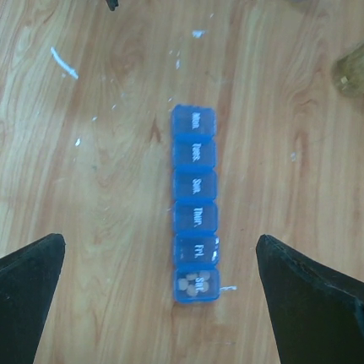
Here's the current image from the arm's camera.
Q: is the yellowish pills near (x=191, y=290) left of the jaws
Answer in JSON.
A: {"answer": false}
